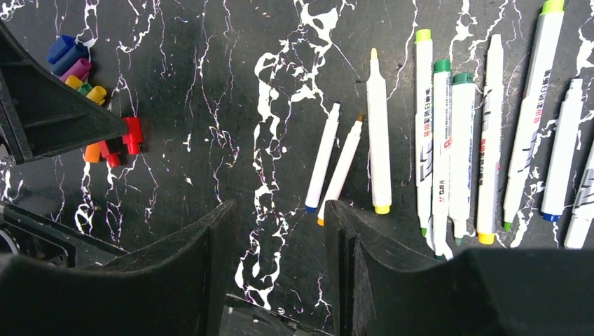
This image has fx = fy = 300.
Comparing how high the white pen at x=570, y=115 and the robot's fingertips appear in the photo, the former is higher.
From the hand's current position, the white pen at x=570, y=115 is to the right.
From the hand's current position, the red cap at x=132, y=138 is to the left.
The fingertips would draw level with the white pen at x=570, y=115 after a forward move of 1.9 inches.
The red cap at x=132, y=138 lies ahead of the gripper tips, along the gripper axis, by 4.8 inches.
